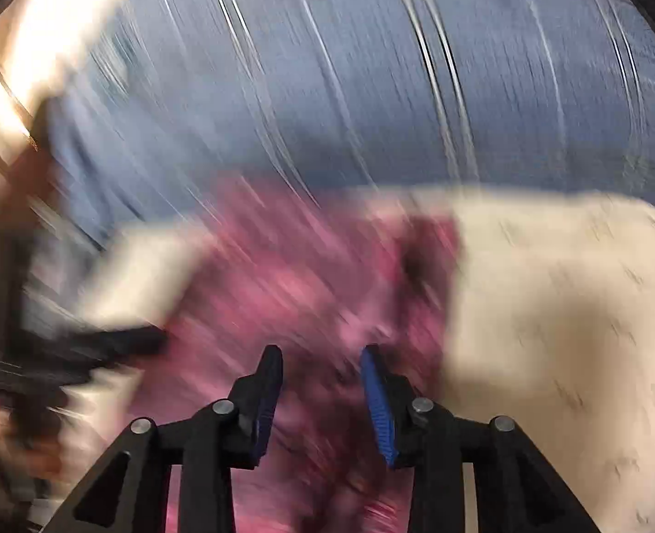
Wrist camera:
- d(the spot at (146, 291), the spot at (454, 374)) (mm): 329
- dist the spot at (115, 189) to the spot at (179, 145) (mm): 264
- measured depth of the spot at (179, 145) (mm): 323
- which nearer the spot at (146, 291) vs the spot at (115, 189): spot at (146, 291)
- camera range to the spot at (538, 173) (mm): 171
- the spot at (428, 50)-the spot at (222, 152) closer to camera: spot at (428, 50)
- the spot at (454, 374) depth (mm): 119
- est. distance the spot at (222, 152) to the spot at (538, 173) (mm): 330
